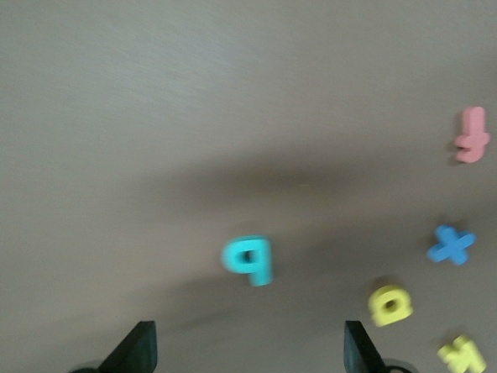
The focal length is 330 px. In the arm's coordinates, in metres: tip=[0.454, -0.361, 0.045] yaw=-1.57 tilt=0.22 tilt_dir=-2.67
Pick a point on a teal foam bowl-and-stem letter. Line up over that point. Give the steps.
Teal foam bowl-and-stem letter: pixel (248, 259)
Where the gripper would land: (247, 280)
Error right in the image ~ 0.002 m
Error up in the image ~ 0.015 m
Image right, in the arm's axes = (cos(yaw), sin(yaw)) = (cos(-1.57), sin(-1.57)) = (0.001, -1.000)
Image up, in the arm's axes = (-sin(yaw), cos(yaw)) = (1.000, 0.001)
Move = error right * image right + error up * image up = 0.002 * (0.001, -1.000) + 0.015 * (1.000, 0.001) = (0.015, -0.002) m
Target = tip + move = (0.454, -0.361) + (0.015, -0.002) = (0.469, -0.363) m
Distance to move = sqrt(0.015**2 + (-0.002)**2) = 0.015 m
Already lined up (within 0.02 m)? 0.015 < 0.02, so yes
